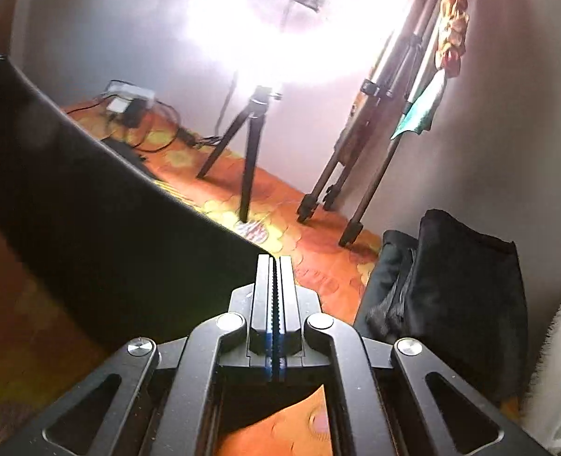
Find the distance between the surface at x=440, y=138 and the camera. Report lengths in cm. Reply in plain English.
Depth: 41.0 cm.
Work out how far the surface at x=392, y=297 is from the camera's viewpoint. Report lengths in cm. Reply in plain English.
The camera is 31.2 cm from the surface at x=392, y=297.
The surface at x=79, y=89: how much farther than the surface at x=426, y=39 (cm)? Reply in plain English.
Looks like 44.7 cm.
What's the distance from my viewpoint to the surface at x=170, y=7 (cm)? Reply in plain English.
Close to 47.7 cm.
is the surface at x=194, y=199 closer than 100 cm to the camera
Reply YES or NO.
YES
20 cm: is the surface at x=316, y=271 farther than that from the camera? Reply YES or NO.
YES
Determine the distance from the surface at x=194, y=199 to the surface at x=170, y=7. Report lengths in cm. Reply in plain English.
Estimated: 46.7 cm.
